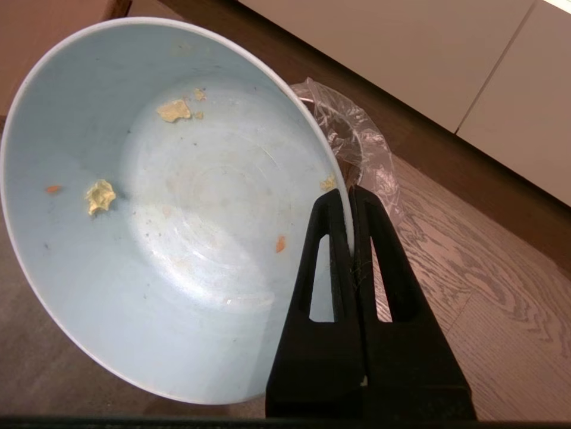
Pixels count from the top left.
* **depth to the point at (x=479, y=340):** 68.4 cm
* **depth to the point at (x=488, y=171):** 81.5 cm
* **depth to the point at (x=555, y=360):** 66.5 cm
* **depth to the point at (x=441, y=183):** 80.9 cm
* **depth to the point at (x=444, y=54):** 60.6 cm
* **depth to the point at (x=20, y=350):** 71.9 cm
